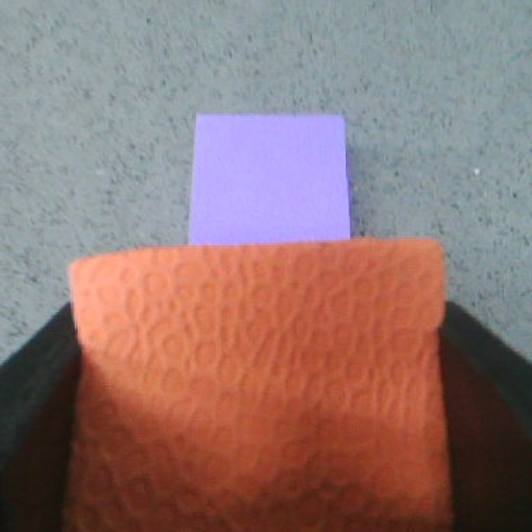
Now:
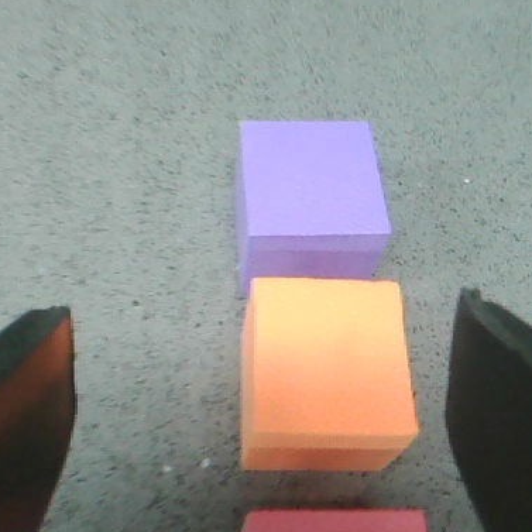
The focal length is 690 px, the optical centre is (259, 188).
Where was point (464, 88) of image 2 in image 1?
[488, 59]
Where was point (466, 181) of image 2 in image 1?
[475, 172]
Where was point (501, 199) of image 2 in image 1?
[514, 194]
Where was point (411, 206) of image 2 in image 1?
[406, 201]
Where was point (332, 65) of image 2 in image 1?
[335, 33]
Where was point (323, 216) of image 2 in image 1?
[274, 226]
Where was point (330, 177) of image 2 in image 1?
[289, 179]
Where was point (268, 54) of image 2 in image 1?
[264, 21]
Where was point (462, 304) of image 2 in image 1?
on the gripper
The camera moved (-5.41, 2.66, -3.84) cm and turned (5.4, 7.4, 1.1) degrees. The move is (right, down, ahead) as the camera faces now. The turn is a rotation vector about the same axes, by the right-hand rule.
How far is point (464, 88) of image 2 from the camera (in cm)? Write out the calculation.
Same point in image 1: (488, 59)
Lens distortion: small
Without the rotation = (488, 59) rotated by (-5.4, -7.4, -1.1) degrees = (389, 125)
Disparity in x = 389 - 464 = -75 px
Pixels from centre = 389 - 259 = 130 px
Depth = (focal length * move right - pixels from centre * move ahead) / disparity = (690 * (-5.41) - 130 * (-3.84)) / (-75) = (-3732.9 - (-499.2)) / (-75) = -3233.7 / (-75) = 43.1 cm
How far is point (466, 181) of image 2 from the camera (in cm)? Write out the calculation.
Same point in image 1: (475, 172)
Lens distortion: small
Without the rotation = (475, 172) rotated by (-5.4, -7.4, -1.1) degrees = (381, 233)
Disparity in x = 381 - 466 = -85 px
Pixels from centre = 381 - 259 = 122 px
Depth = (focal length * move right - pixels from centre * move ahead) / disparity = (690 * (-5.41) - 122 * (-3.84)) / (-85) = (-3732.9 - (-468.48)) / (-85) = -3264.42 / (-85) = 38.4 cm
